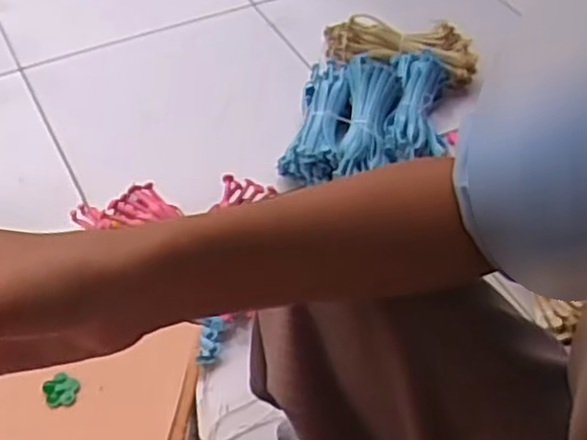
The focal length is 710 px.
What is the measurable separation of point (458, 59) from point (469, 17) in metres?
0.350

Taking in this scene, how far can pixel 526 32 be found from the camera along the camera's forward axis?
4.470 ft

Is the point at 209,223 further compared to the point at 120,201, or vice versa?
the point at 120,201

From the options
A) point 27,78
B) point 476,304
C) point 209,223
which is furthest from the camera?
point 27,78

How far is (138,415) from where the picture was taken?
1.473ft

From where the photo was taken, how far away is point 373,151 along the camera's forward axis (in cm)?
88.2

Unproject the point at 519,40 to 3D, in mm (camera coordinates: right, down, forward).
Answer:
(428, -341, 1370)

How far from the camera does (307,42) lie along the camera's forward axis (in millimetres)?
1139

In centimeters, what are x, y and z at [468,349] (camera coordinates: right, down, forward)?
(9.9, 7.4, 41.2)

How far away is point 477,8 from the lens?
1296mm

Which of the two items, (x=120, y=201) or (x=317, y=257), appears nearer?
(x=317, y=257)

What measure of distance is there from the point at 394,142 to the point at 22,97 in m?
0.558

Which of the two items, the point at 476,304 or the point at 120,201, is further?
the point at 120,201

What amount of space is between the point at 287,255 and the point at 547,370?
197mm

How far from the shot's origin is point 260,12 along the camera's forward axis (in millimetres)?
1097

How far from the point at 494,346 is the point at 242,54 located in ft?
2.681

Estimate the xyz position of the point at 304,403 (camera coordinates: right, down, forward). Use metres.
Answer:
(0.006, 0.106, 0.410)

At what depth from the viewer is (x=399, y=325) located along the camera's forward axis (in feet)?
1.327

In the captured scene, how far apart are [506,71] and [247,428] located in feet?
3.182

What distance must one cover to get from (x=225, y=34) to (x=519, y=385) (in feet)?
2.688

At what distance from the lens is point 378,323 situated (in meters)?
0.402

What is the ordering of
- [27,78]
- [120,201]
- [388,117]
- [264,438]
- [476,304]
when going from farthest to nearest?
[27,78], [388,117], [120,201], [264,438], [476,304]

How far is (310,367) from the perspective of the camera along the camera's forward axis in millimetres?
405
